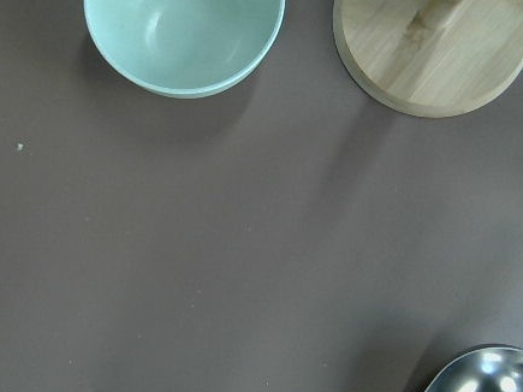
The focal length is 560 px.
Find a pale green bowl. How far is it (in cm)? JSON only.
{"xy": [184, 24], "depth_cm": 42.1}
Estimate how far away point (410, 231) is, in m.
0.41
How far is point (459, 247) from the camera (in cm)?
41.0
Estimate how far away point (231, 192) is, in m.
0.41
